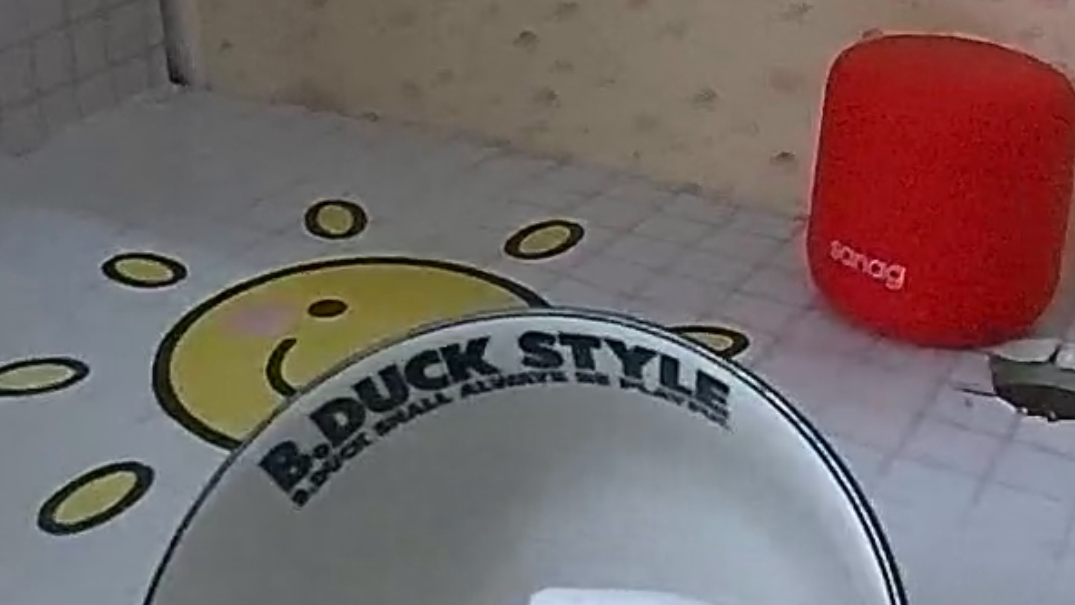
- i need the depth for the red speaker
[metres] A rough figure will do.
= 0.37
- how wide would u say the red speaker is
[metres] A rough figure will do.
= 0.08
